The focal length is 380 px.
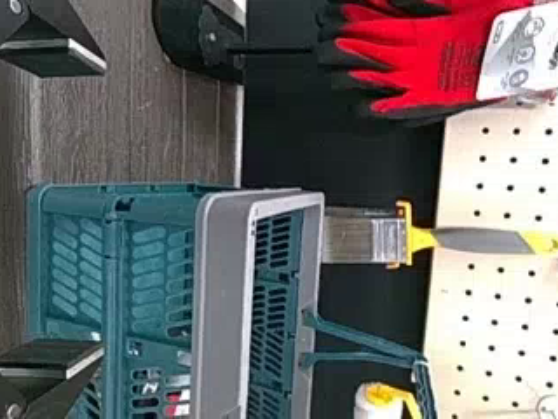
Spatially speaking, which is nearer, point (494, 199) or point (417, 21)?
point (417, 21)

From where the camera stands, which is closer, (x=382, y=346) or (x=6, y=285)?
(x=6, y=285)

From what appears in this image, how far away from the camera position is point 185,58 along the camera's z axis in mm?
399

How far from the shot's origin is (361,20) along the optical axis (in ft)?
1.051

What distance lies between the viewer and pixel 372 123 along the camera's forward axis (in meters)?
0.478

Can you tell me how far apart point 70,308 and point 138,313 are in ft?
0.169

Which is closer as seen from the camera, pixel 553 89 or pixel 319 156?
pixel 553 89

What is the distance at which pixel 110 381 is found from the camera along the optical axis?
0.742 feet

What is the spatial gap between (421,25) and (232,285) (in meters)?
0.268

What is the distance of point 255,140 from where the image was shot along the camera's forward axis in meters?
0.533

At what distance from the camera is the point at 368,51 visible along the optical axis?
320 mm

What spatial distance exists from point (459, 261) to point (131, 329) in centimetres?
35.4

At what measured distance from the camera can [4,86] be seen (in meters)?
0.236

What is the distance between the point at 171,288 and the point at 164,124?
0.211 meters

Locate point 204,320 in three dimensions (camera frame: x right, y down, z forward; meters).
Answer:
(-0.040, 0.059, 0.202)

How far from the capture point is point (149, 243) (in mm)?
221

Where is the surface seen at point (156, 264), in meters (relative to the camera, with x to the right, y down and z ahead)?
(-0.072, 0.032, 0.221)

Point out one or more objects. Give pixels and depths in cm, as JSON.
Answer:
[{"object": "brush", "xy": [368, 240], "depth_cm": 39.9}, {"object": "basket", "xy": [220, 288], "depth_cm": 19.9}, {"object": "table", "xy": [131, 105], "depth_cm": 33.1}]
